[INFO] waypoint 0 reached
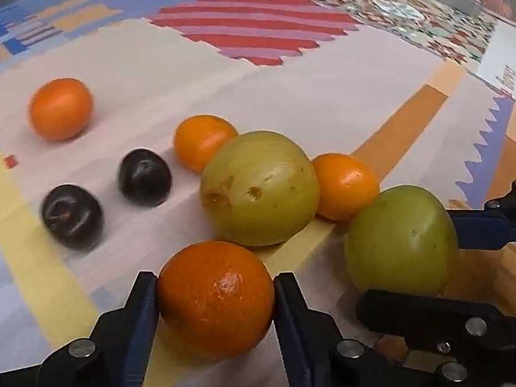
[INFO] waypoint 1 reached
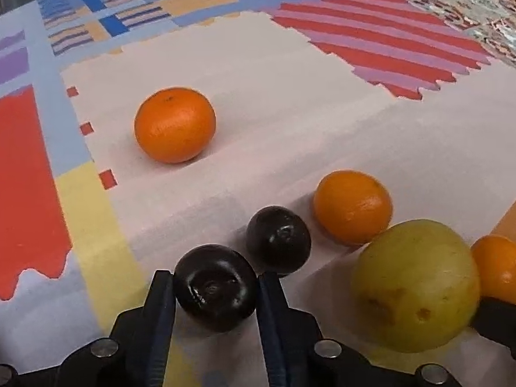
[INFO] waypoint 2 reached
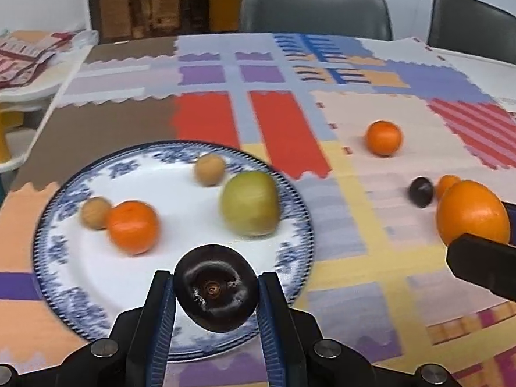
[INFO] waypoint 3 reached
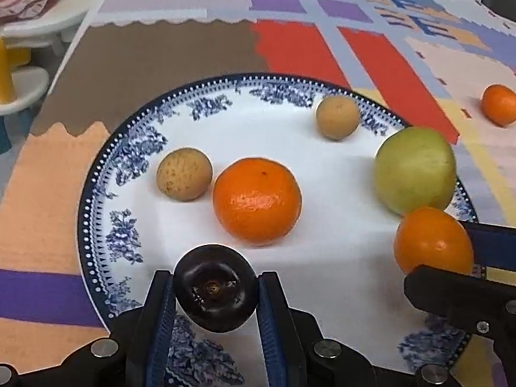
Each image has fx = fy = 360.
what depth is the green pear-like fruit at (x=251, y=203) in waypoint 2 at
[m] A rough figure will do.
0.25

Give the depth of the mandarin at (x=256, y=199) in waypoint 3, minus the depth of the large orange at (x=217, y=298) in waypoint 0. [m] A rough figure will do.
0.04

